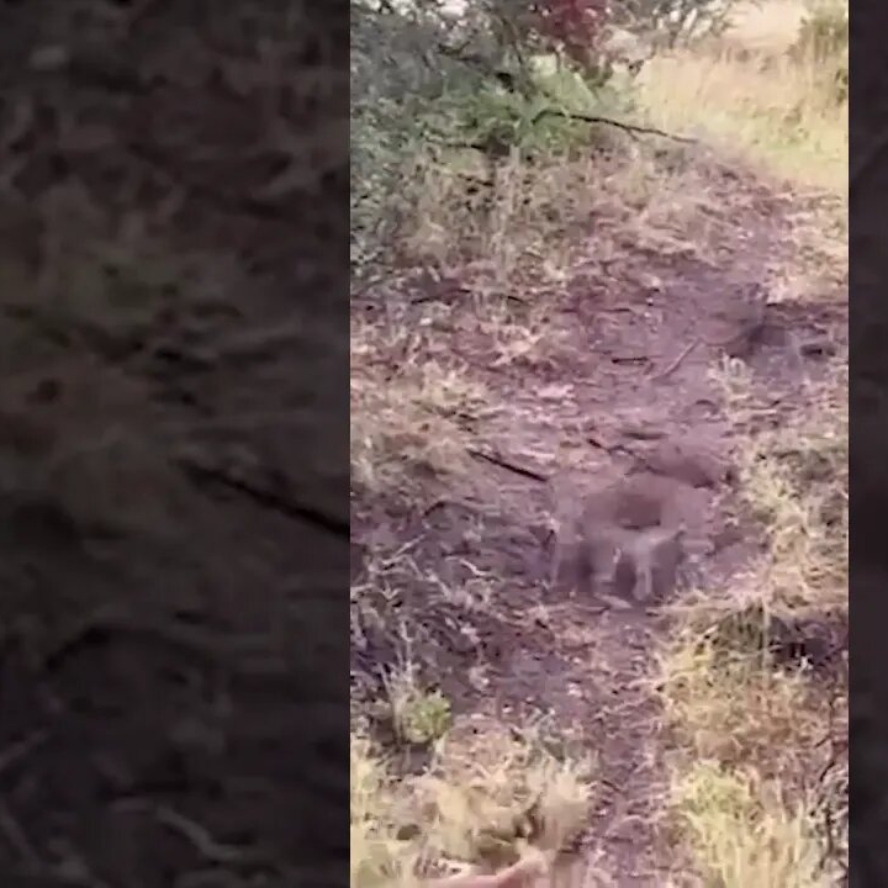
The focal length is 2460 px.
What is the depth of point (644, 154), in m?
4.589
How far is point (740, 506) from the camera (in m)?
4.581
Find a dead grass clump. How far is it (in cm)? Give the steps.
Position in the image: (465, 807)
Endpoints: (352, 831), (588, 777)
Apparent span = sqrt((588 - 352)^2 + (831 - 777)^2) = 242 px
True span: about 45.0 cm
Distance from the camera = focal length * true span / apparent span = 2460 * 45.0 / 242 = 457.4 cm
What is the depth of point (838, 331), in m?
4.556
